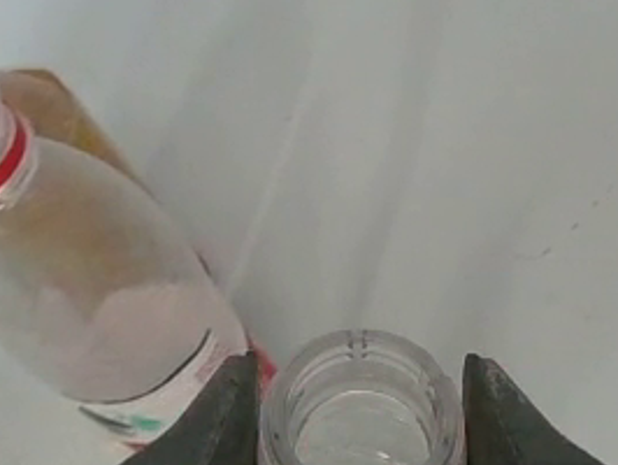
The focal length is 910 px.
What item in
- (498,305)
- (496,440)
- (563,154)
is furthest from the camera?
(563,154)

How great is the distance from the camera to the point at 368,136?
1.550 feet

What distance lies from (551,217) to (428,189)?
0.204 ft

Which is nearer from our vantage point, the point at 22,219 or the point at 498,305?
the point at 22,219

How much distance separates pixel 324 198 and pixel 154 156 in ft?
0.35

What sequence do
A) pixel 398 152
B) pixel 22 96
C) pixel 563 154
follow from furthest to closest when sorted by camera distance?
1. pixel 398 152
2. pixel 563 154
3. pixel 22 96

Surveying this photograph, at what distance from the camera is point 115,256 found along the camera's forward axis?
0.835ft

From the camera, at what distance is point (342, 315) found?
41.7cm

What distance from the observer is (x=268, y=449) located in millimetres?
130

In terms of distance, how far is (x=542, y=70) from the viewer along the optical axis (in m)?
0.46

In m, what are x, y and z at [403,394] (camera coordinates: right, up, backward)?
(0.014, -0.024, -0.135)

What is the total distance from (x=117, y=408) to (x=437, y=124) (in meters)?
0.25

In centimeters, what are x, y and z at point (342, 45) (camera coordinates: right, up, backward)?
(1.9, 10.4, -51.3)

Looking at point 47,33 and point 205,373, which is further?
point 47,33

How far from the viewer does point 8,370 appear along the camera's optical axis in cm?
45.3

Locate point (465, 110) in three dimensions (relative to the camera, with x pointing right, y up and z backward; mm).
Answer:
(80, 62, -464)

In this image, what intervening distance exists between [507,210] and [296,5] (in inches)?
7.75

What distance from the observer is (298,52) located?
0.52 metres

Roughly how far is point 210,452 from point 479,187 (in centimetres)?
34.8

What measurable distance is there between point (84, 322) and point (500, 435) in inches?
6.73

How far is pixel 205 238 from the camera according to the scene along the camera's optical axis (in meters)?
0.46

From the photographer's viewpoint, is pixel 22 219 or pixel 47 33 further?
pixel 47 33

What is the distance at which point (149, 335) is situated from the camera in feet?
0.88
